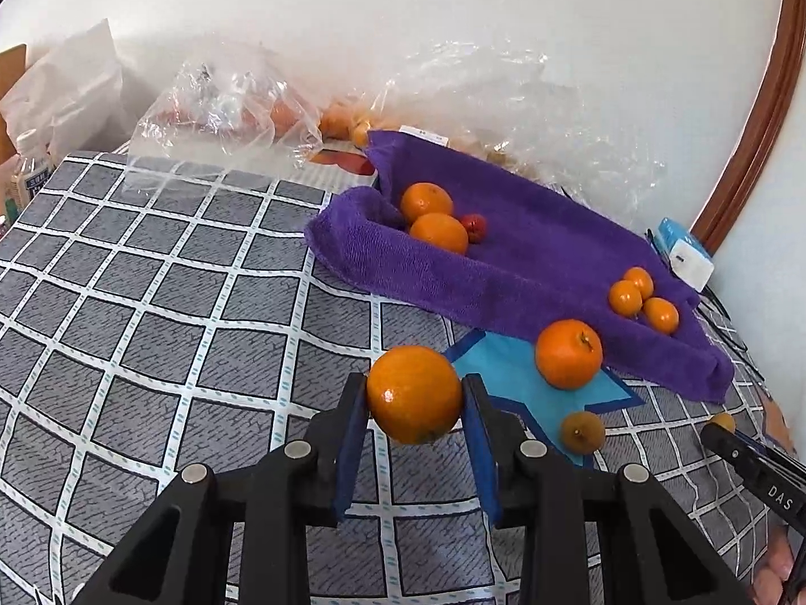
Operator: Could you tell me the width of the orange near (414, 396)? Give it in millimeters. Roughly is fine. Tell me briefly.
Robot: Maybe 29 mm.
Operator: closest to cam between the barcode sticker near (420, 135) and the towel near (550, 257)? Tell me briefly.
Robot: The towel.
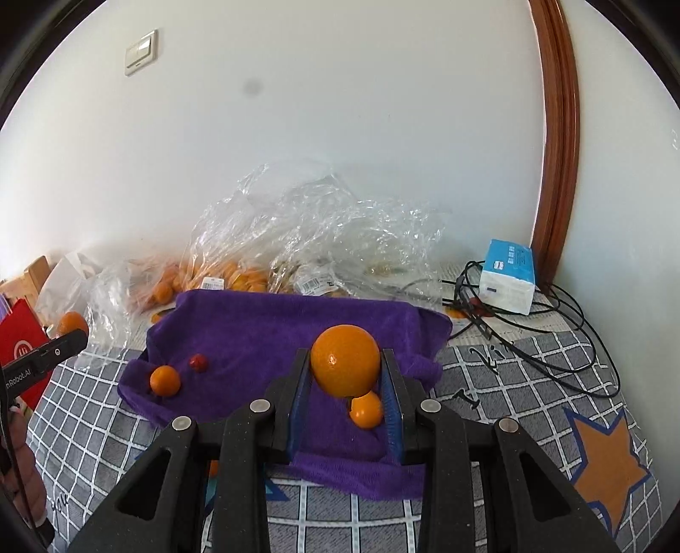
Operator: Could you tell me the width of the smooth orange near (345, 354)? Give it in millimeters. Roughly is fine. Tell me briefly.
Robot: Maybe 28 mm.
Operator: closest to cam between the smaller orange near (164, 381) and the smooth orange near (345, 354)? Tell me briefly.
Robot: The smooth orange.
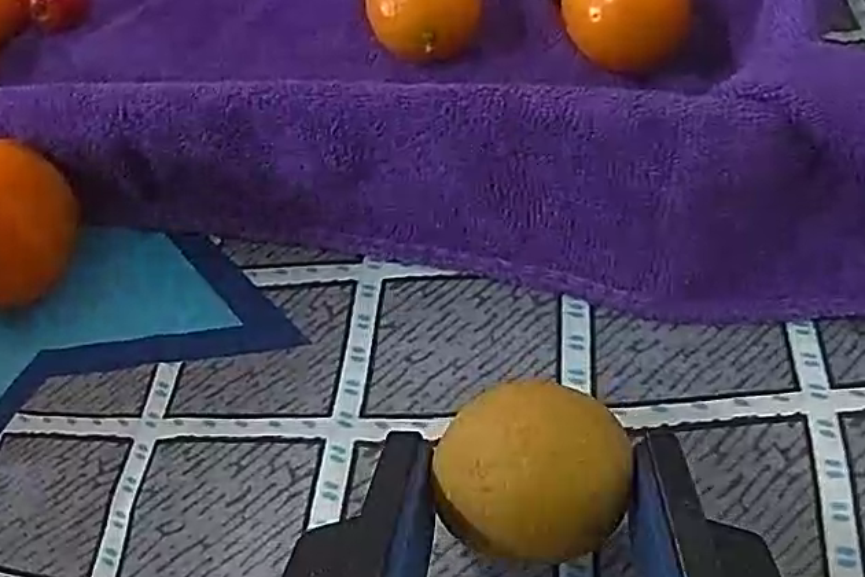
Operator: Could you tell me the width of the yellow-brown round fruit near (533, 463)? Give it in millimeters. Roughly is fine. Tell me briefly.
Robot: Maybe 26 mm.
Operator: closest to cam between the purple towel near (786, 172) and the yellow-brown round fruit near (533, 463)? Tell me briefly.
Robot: The yellow-brown round fruit.
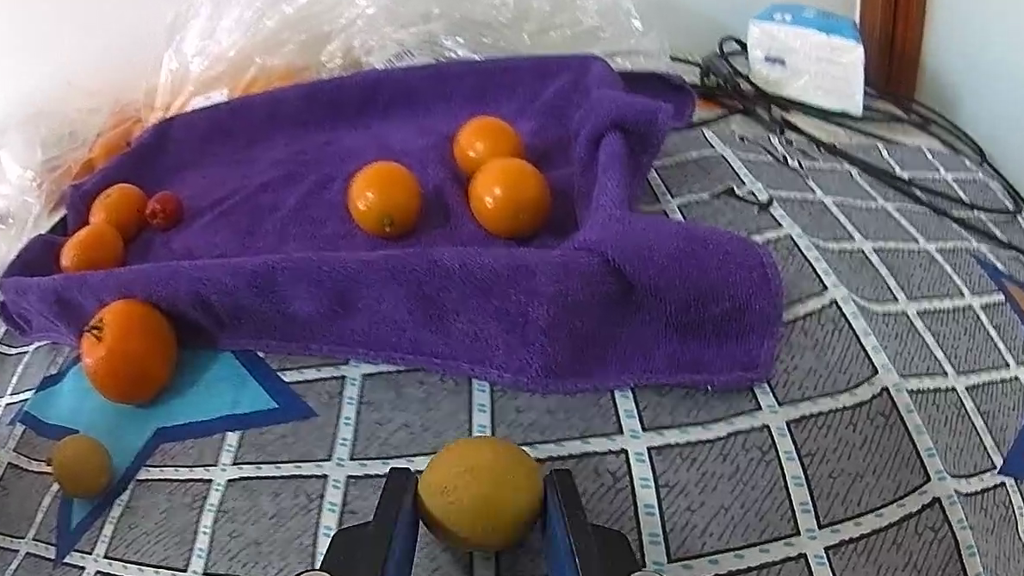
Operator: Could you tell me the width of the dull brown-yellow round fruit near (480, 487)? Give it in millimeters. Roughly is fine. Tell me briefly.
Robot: Maybe 26 mm.
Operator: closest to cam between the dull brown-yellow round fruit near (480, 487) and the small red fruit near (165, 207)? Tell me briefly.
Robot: The dull brown-yellow round fruit.
